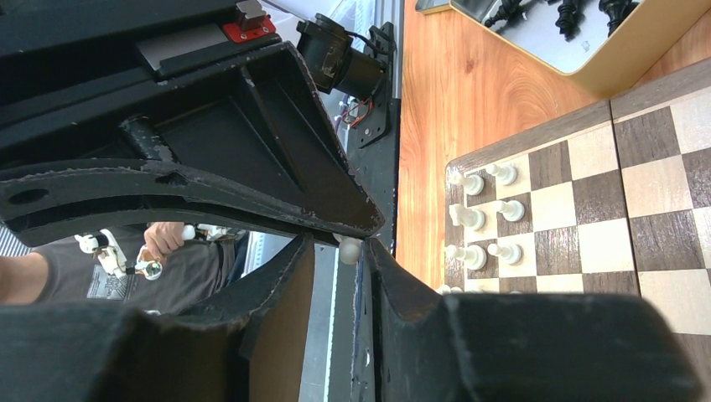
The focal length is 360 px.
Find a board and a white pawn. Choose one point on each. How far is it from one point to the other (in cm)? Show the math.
Board: pixel (610, 188), depth ≈ 21.8 cm
White pawn: pixel (507, 253), depth ≈ 26.3 cm
Difference in the image plane ≈ 6.4 cm
Depth difference = 26.3 - 21.8 = 4.5 cm
Distance = sqrt(difference in the image plane^2 + depth difference^2) = sqrt(6.4^2 + 4.5^2) = 7.8 cm
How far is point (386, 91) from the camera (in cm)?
50.5
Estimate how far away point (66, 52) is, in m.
0.09
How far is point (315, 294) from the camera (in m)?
0.55
